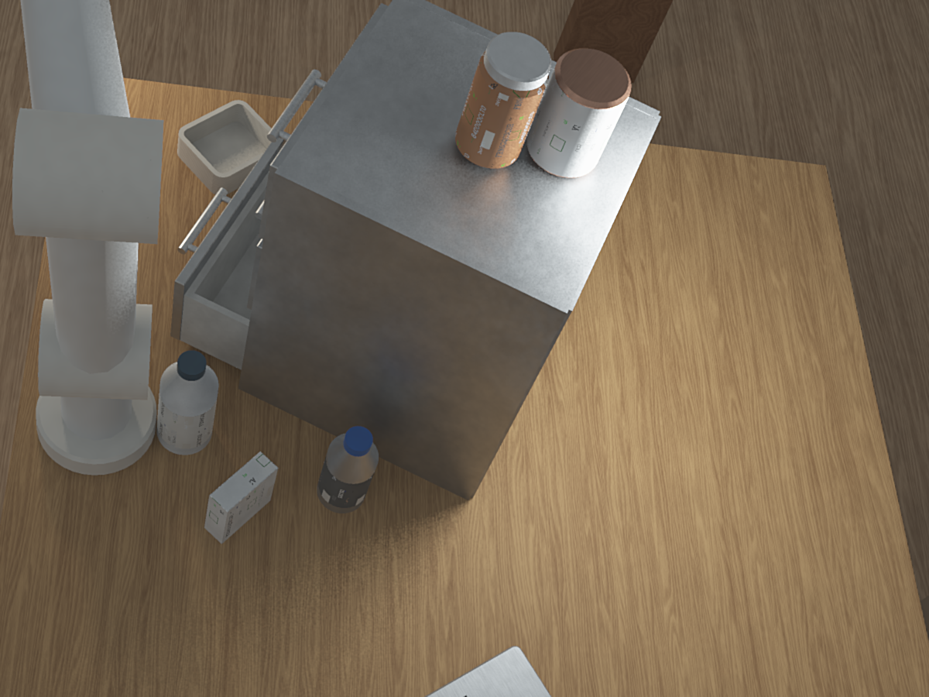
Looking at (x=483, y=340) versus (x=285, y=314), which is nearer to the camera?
(x=483, y=340)

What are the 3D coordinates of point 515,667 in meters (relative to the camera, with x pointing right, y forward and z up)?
(0.055, 1.489, -0.346)

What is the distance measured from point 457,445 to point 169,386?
0.32m

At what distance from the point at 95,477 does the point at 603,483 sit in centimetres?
59.0

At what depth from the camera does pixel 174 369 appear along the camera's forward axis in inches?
57.20

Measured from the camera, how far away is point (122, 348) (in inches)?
52.50

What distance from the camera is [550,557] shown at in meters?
1.58

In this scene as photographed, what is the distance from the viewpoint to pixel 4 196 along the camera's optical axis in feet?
8.38

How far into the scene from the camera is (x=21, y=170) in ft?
3.31

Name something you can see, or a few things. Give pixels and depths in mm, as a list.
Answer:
- can (577,112): 1261 mm

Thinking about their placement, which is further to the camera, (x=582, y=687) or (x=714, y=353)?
(x=714, y=353)

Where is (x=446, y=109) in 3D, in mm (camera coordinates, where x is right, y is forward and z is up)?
(-18, 1355, 236)

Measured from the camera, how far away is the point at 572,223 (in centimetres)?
131.5

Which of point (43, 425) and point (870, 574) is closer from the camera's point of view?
point (43, 425)

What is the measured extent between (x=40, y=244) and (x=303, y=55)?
28.47 inches

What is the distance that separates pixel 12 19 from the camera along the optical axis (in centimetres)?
277.7

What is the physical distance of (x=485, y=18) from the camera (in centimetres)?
307.9

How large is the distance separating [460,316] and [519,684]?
0.43 meters
